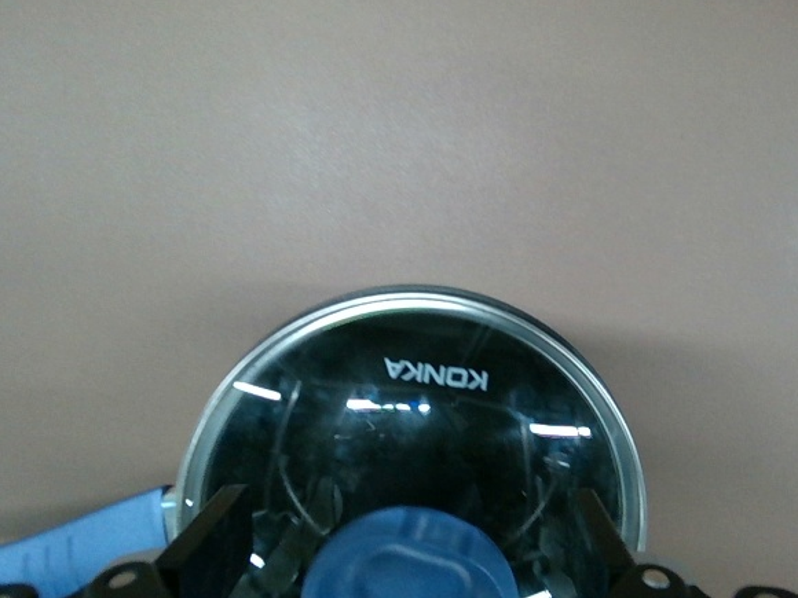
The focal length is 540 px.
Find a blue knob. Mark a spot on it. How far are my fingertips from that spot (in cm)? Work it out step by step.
Where the fingertips would meet: at (411, 498), depth ≈ 16.4 cm
Blue knob: at (405, 580), depth ≈ 14.8 cm
Ahead = object depth - fingertip depth = 14.8 - 16.4 = -1.6 cm
Right of the fingertips ≈ -0.1 cm
Down from the fingertips ≈ 1.7 cm
Distance = sqrt(ahead^2 + right^2 + down^2) = sqrt((-1.6)^2 + (-0.1)^2 + 1.7^2) = 2.3 cm
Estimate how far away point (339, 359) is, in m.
0.187
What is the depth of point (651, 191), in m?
0.276
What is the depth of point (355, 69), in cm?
26.5
